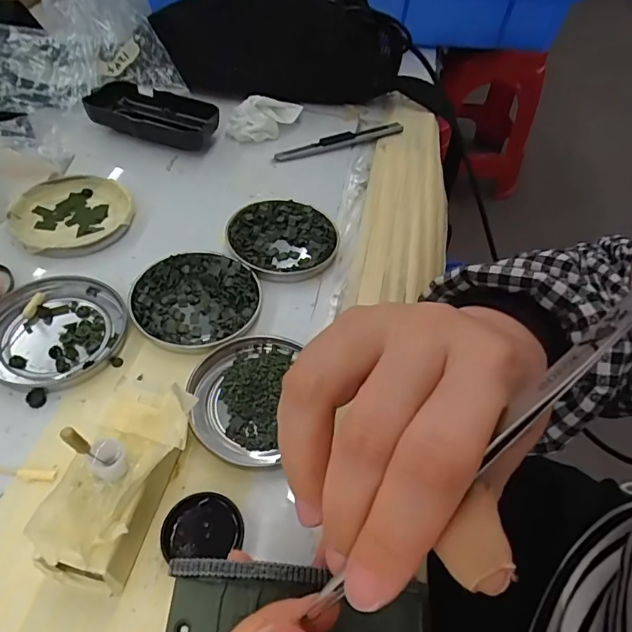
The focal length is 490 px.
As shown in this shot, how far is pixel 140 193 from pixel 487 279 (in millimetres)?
297

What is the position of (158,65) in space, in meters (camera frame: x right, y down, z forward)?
(-0.150, -0.238, 0.470)

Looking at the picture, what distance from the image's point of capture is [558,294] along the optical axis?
0.720 ft

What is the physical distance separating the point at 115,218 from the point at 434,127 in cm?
32.9

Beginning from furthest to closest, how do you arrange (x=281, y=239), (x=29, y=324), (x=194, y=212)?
(x=194, y=212)
(x=281, y=239)
(x=29, y=324)

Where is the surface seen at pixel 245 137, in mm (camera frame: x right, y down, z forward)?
(-62, -157, 435)

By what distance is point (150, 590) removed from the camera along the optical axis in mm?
212

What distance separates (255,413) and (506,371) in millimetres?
160

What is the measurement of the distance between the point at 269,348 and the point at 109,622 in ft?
0.50

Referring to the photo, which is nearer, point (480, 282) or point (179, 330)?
point (480, 282)

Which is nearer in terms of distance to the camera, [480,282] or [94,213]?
[480,282]

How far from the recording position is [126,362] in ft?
0.93

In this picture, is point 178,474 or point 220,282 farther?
point 220,282

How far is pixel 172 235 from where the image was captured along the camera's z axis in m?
0.41

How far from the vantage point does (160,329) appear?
11.49 inches

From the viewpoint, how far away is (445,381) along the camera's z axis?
0.450 ft

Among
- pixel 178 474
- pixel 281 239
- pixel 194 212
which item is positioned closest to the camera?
pixel 178 474

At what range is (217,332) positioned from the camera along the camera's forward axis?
29.7cm

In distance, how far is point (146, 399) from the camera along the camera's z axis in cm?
23.3

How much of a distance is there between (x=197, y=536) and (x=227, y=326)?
4.74 inches

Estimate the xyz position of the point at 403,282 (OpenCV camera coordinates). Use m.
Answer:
(0.060, -0.023, 0.340)

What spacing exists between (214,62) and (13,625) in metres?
0.51

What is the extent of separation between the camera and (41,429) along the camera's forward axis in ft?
0.83
